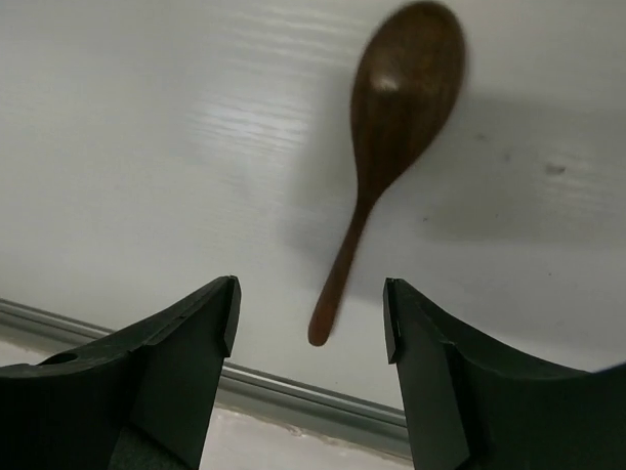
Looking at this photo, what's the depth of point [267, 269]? It's roughly 0.197 m from the lens.
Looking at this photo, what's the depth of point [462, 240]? It's roughly 0.157 m from the lens.
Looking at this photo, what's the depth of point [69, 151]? It's roughly 0.185 m from the lens.
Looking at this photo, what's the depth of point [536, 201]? It's roughly 0.139 m from the lens.
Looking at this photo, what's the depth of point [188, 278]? It's roughly 0.216 m from the lens.
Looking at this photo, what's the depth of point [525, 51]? It's roughly 0.114 m from the lens.
